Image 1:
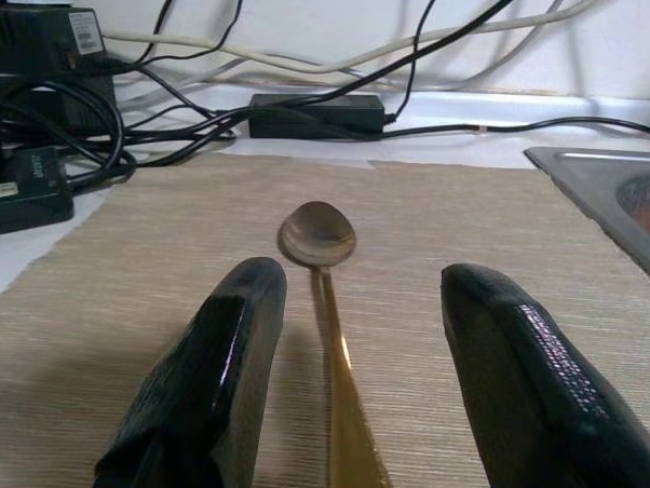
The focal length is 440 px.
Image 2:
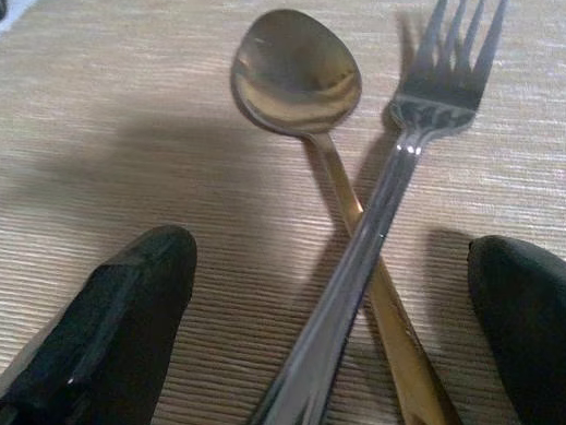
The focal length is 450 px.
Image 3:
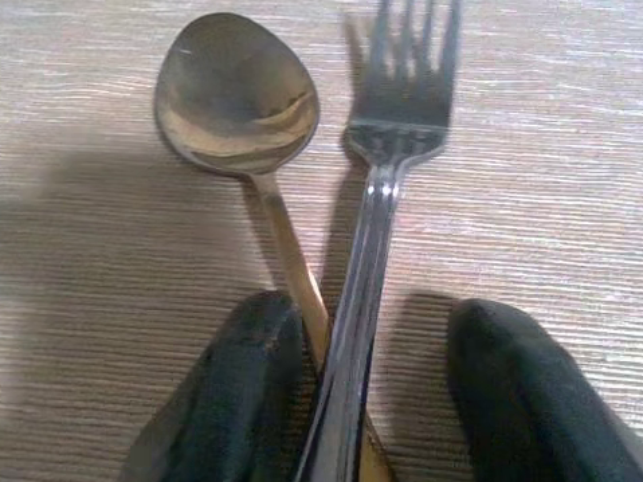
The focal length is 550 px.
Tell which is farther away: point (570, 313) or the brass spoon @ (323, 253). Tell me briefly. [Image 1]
The farther one is the brass spoon @ (323, 253).

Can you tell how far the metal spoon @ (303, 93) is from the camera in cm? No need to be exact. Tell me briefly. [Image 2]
Somewhere near 15 centimetres.

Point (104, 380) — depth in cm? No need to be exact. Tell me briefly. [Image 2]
Approximately 6 centimetres.

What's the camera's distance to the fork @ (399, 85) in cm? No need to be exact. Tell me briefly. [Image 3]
Somewhere near 15 centimetres.

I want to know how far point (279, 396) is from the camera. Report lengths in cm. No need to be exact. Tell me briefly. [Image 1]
The camera is 16 centimetres from point (279, 396).

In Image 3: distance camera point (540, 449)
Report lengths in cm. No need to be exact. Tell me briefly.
Somewhere near 6 centimetres.

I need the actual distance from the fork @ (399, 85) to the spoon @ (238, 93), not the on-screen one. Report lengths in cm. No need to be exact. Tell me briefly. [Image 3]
Approximately 4 centimetres.

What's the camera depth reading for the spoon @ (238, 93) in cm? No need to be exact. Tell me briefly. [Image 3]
Maybe 15 centimetres.

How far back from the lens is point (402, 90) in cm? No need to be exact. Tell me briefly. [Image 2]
Maybe 14 centimetres.

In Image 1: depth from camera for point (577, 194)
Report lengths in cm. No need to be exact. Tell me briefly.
It's 33 centimetres away.

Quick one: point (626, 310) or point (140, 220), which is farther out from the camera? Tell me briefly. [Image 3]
Farther: point (140, 220)

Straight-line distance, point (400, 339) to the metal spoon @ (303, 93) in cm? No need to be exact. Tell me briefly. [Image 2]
About 9 centimetres.

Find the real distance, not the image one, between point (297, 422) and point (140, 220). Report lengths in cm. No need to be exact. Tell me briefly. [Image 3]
roughly 6 centimetres

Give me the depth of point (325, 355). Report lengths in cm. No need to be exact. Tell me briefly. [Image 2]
Point (325, 355) sits about 9 centimetres away.

